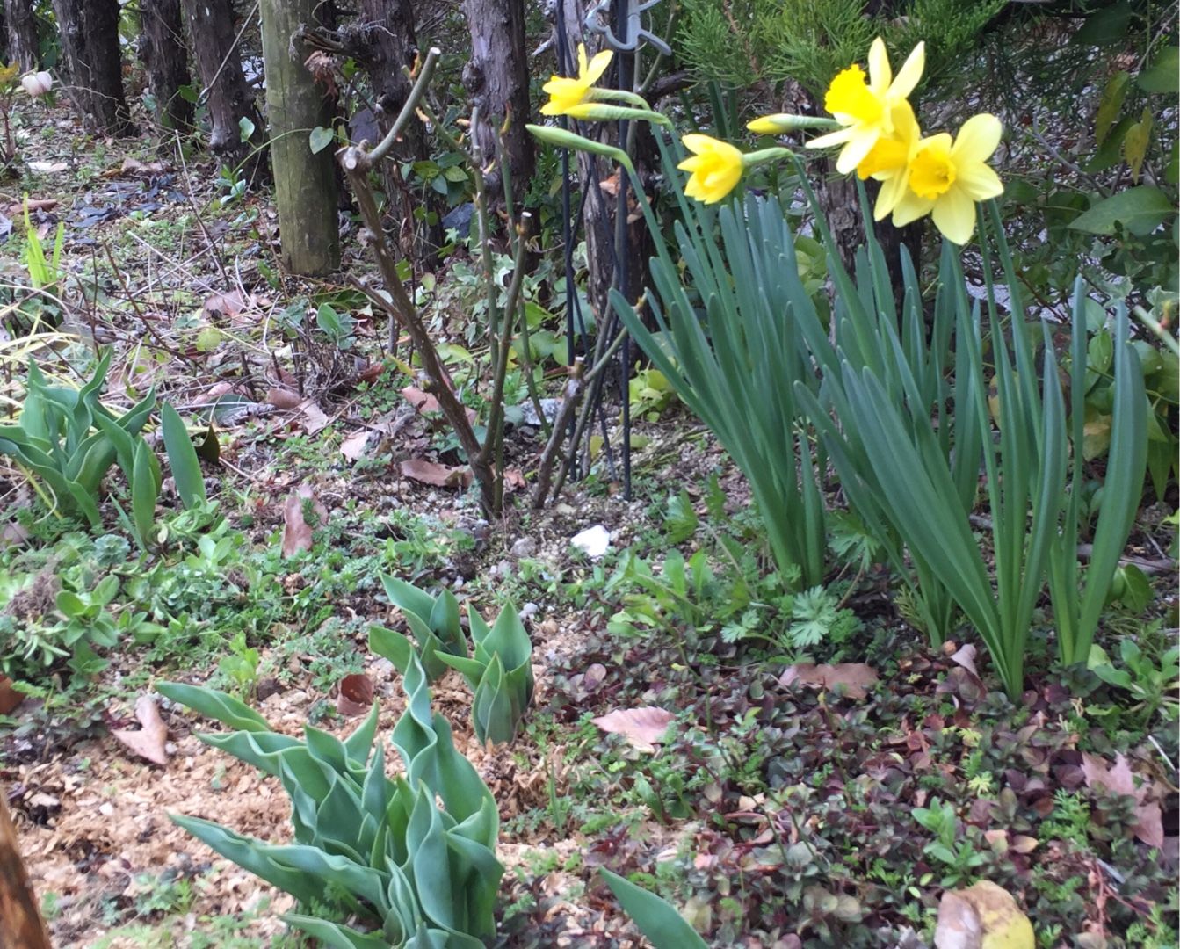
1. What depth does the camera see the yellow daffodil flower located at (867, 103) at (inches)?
about 29.8 in
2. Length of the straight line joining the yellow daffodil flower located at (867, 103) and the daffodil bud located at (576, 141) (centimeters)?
about 22.7 cm
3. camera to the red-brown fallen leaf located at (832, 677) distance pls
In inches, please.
about 39.1 in
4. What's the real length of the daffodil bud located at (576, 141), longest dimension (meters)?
about 0.067 m
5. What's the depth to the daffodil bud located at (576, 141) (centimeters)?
about 92.9 cm
